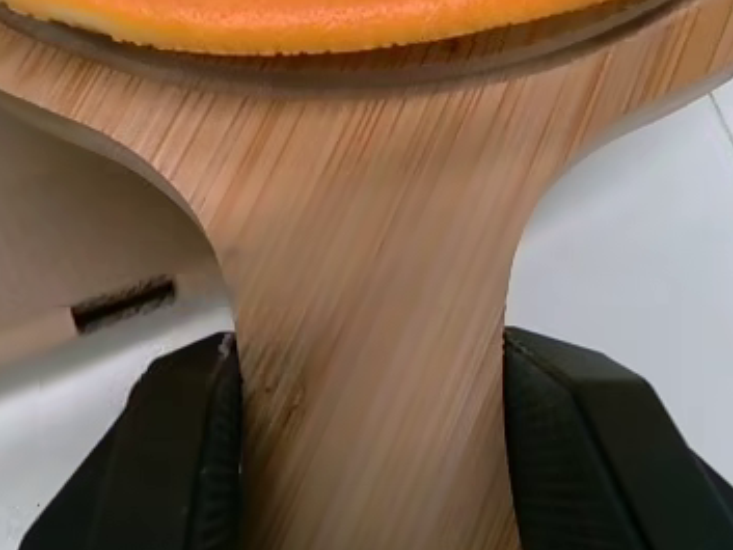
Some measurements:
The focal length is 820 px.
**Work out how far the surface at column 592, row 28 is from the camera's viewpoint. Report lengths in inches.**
roughly 3.9 inches

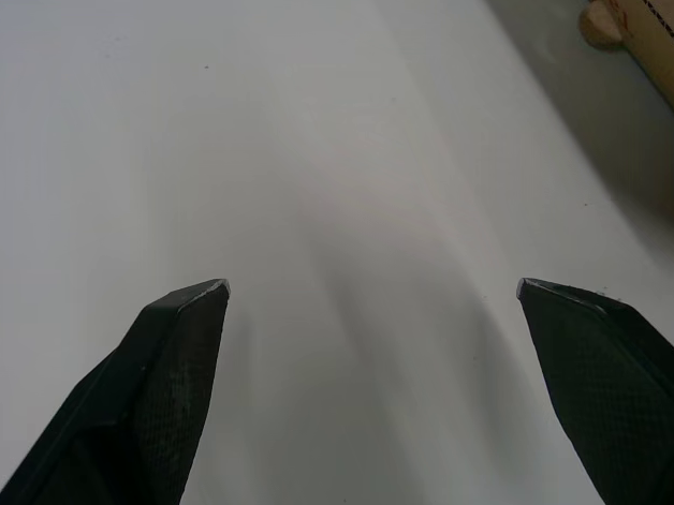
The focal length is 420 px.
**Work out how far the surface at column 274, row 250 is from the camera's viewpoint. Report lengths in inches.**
roughly 5.4 inches

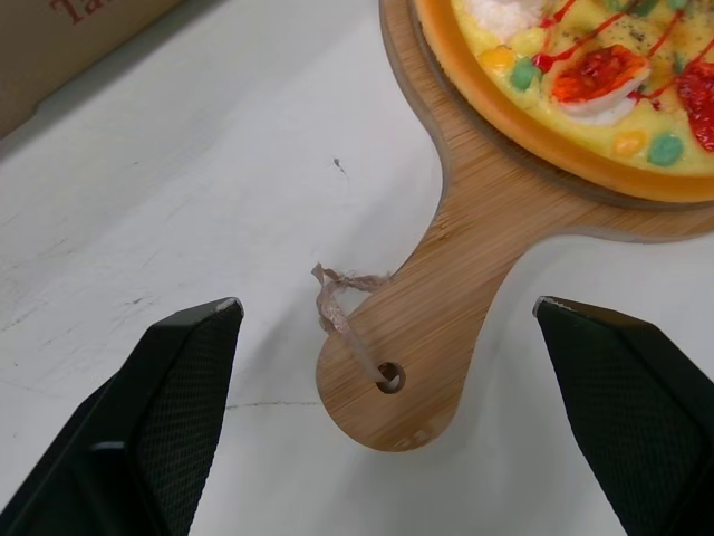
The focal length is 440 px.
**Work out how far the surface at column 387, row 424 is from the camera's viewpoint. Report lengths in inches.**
roughly 5.5 inches

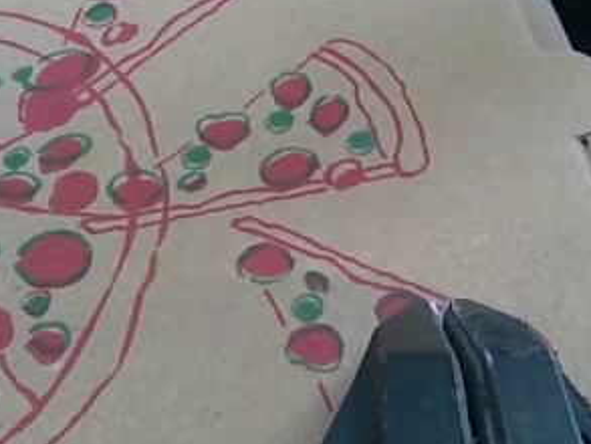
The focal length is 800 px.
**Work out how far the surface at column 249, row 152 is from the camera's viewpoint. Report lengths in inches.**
roughly 5.0 inches

